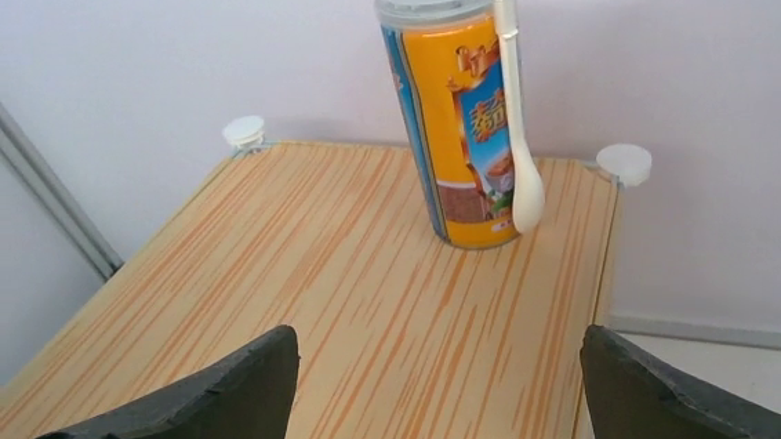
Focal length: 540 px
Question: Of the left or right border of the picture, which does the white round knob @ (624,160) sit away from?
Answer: left

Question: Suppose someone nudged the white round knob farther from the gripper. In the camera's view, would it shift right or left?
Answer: right

